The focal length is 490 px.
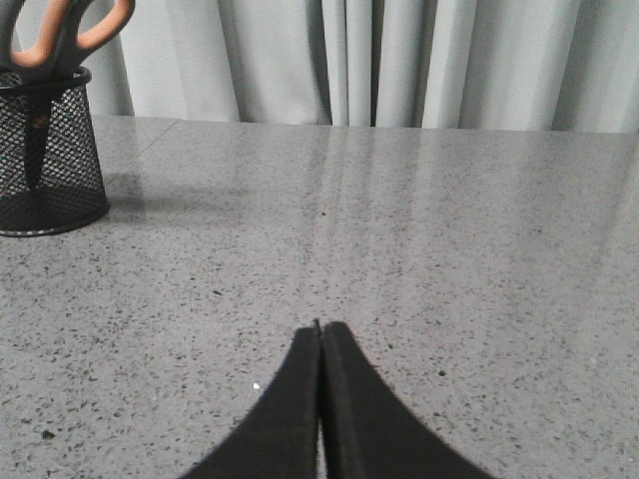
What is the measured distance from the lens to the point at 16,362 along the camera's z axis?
8.63 inches

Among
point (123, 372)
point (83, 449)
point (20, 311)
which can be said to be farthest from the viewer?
point (20, 311)

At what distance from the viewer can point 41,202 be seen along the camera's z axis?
0.32 metres

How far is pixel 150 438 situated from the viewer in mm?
186

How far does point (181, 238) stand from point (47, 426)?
15.6 cm

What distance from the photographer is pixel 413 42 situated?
568 millimetres

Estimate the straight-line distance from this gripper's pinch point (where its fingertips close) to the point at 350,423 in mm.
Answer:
44

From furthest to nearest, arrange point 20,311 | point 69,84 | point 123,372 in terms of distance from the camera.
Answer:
point 69,84 > point 20,311 > point 123,372

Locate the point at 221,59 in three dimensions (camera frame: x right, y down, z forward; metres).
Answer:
(-0.121, -0.202, 0.583)

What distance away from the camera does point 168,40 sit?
560 mm

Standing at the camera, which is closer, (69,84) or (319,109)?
(69,84)

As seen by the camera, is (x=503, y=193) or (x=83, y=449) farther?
(x=503, y=193)

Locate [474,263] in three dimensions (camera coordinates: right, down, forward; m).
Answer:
(0.095, 0.022, 0.307)

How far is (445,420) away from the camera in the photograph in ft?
0.65

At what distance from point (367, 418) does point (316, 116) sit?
58.6 centimetres

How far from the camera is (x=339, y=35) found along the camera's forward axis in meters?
0.56

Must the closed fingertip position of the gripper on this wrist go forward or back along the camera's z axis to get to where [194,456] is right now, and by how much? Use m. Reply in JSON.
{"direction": "forward", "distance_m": 0.062}

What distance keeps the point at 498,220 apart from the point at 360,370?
304mm

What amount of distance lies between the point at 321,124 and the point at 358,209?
0.29 meters

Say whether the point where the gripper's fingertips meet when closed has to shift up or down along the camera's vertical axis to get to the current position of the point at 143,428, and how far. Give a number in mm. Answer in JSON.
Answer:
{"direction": "down", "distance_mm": 45}

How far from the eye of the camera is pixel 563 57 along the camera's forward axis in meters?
0.57

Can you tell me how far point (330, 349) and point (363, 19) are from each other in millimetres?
528

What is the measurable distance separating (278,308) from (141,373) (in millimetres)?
74

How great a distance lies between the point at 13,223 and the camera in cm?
31.9

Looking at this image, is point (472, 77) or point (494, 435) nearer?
point (494, 435)

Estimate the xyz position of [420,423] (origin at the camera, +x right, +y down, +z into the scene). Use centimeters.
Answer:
(1.5, 2.9, 7.4)

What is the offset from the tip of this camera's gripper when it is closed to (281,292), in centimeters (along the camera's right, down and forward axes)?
(-2.4, 0.4, 15.6)
